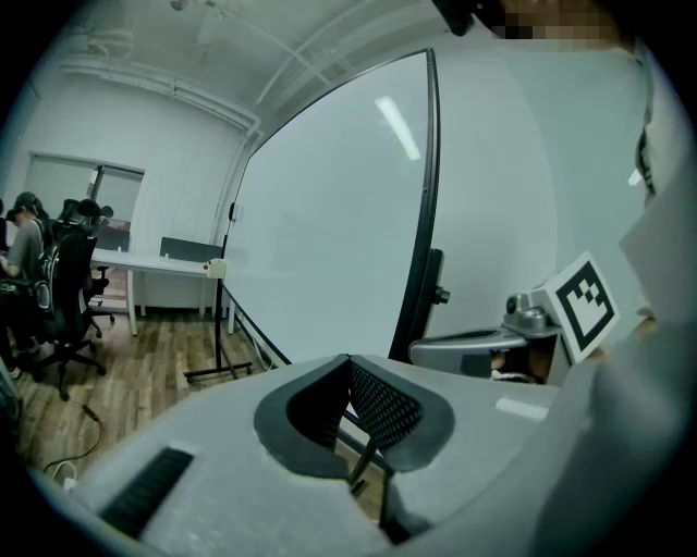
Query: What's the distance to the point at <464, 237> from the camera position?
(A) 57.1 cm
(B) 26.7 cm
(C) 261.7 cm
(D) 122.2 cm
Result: (A)
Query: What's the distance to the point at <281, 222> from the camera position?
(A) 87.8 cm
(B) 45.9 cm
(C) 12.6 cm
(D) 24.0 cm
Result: (B)
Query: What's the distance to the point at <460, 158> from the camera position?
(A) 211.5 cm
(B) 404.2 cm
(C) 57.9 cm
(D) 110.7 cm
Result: (C)
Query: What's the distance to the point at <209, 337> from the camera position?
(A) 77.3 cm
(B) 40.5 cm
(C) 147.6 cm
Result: (C)
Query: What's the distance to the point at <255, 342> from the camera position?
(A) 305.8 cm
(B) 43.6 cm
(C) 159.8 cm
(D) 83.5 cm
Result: (C)
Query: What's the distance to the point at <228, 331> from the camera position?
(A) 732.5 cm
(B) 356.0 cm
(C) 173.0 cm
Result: (C)
